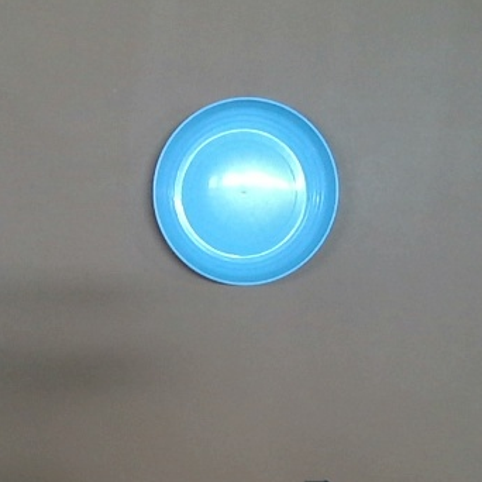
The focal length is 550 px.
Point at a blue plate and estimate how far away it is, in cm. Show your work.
Location: (244, 183)
Edge pixels: (245, 99), (245, 283)
Size in the image = 283 − 99 = 184 px
Actual size ≈ 19.5 cm
Distance from the camera = focal length × actual size / size in the image = 550 × 19.5 / 184 = 58.3 cm
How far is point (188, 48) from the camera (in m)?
0.582
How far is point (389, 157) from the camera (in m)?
0.594
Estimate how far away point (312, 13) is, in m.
0.576
